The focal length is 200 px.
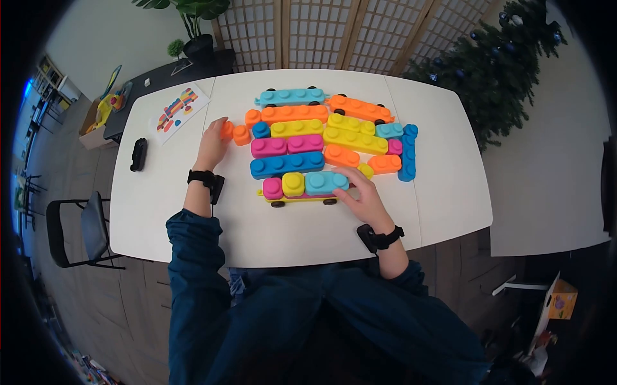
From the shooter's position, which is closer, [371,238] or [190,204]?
[190,204]

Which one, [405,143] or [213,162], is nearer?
[213,162]

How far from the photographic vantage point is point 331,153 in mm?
472

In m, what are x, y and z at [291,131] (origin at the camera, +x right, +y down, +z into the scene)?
(-0.055, -0.138, 0.474)

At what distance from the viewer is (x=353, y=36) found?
35.69 inches

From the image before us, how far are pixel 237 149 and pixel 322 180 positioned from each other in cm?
25.7

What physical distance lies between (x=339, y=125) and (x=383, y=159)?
14.3cm

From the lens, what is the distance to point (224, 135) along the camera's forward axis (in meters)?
0.444

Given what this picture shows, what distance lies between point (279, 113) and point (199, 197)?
28.7cm

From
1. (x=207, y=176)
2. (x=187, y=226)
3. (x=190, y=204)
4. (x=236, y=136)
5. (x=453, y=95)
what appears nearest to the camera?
(x=187, y=226)

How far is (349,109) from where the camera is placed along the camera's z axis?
0.518 meters

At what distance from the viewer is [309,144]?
0.473 metres

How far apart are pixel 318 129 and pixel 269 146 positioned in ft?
0.430

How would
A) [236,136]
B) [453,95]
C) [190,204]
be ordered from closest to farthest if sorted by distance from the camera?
[190,204] → [236,136] → [453,95]

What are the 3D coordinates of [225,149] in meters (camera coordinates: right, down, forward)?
(-0.209, -0.089, 0.427)

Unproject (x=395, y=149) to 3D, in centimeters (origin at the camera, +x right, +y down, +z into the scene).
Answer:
(22.2, -10.1, 50.0)

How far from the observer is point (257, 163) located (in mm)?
450

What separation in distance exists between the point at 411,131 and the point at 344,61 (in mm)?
897

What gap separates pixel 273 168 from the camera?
1.472 feet

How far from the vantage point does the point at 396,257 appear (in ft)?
1.206

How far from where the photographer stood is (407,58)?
3.381 feet

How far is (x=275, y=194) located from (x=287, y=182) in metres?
0.049

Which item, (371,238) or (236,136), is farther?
(236,136)
